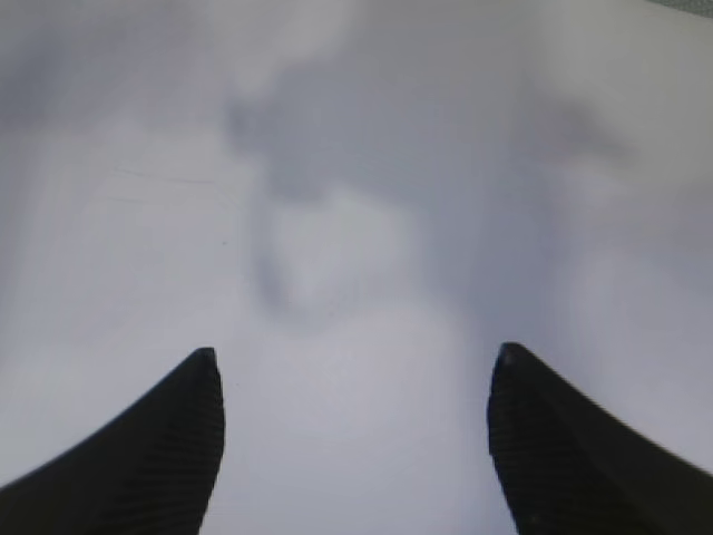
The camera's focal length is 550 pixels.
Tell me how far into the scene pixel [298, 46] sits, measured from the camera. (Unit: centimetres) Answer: 25.0 centimetres
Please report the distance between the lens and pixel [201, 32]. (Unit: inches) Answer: 9.9 inches
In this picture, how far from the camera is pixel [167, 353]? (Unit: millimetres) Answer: 268 millimetres
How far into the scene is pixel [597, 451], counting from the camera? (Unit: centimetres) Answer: 7.7 centimetres
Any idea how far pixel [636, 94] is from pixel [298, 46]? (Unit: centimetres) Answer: 15.4 centimetres
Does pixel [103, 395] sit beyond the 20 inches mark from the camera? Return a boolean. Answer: False
